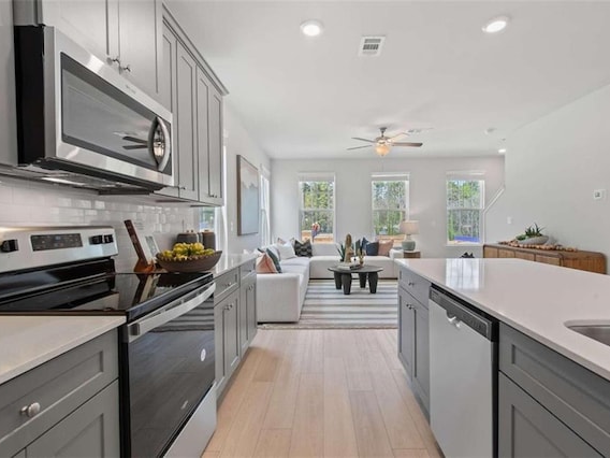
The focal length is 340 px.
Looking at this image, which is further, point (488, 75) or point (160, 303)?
point (488, 75)

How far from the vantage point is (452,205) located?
8033mm

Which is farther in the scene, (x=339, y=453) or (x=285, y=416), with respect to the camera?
(x=285, y=416)

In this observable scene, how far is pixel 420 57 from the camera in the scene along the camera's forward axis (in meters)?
3.09

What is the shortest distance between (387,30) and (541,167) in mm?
3915

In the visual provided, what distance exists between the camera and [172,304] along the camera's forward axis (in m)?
1.47

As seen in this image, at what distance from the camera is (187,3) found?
7.68ft

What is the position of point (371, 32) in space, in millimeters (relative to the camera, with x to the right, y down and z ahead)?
(532, -1571, 2686)

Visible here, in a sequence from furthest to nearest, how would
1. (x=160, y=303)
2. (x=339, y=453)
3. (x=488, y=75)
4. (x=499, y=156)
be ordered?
(x=499, y=156), (x=488, y=75), (x=339, y=453), (x=160, y=303)

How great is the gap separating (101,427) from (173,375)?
468 millimetres

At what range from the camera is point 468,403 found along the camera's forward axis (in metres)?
1.34

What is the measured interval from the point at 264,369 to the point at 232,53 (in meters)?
2.77

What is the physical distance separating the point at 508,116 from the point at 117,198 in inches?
207

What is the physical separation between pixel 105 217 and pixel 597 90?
5362 millimetres

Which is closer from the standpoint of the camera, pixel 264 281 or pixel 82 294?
pixel 82 294

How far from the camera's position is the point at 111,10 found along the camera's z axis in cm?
151

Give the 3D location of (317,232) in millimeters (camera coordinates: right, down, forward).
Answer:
(307, 90, 8158)

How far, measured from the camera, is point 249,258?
3.12 meters

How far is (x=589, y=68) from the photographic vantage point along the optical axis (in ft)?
11.1

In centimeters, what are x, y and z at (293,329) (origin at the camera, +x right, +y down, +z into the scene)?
(-12, 114, 383)

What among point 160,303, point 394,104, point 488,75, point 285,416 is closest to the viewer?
point 160,303

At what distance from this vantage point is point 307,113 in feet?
15.5

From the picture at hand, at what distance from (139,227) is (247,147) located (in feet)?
11.6
